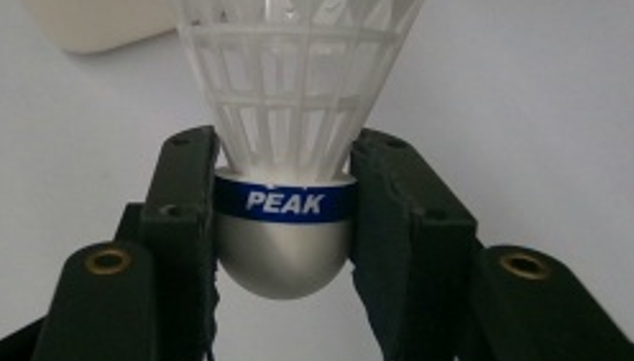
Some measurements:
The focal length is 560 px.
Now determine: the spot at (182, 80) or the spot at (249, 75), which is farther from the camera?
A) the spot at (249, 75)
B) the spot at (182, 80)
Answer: B) the spot at (182, 80)
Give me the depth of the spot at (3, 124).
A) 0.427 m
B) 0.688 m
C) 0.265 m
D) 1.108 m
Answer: C) 0.265 m
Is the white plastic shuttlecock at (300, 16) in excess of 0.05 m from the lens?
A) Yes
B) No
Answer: A) Yes
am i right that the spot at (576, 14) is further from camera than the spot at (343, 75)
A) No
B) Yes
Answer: B) Yes
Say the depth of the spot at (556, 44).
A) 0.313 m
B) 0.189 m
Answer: A) 0.313 m
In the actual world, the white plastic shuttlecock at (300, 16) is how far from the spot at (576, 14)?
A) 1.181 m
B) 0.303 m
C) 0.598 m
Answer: B) 0.303 m
